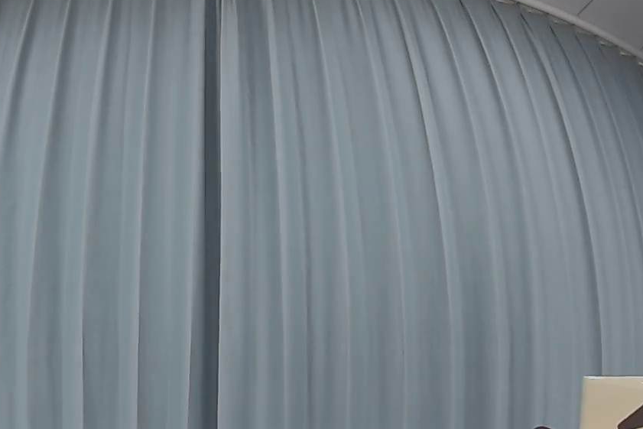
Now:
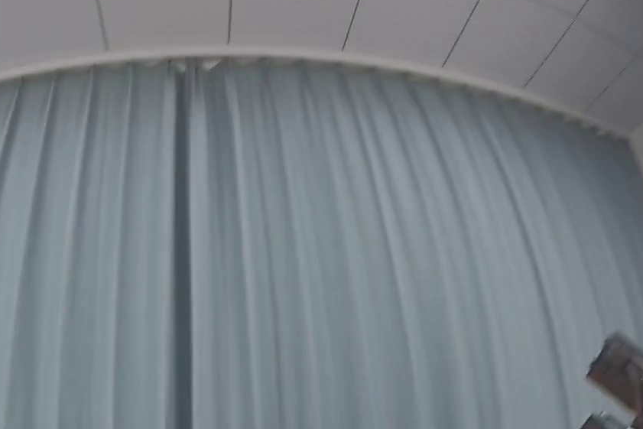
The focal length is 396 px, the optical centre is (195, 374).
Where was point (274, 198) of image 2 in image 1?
[310, 101]
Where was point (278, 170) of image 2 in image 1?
[315, 73]
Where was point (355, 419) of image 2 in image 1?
[383, 333]
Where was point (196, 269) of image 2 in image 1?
[225, 172]
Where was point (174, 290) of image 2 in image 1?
[203, 193]
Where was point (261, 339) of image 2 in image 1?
[291, 245]
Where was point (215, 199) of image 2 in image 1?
[246, 101]
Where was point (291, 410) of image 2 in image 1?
[319, 319]
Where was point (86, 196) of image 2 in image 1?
[111, 97]
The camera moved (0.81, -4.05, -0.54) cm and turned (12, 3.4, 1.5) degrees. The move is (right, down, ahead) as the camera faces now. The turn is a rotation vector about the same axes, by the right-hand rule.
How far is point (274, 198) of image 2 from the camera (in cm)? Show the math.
Match in image 1: (310, 101)
Lens distortion: too large to triangulate
Depth by eye ≈ 148.9 cm
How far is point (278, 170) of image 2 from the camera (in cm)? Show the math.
Match in image 1: (315, 73)
Lens distortion: too large to triangulate
Depth by eye ≈ 152.3 cm
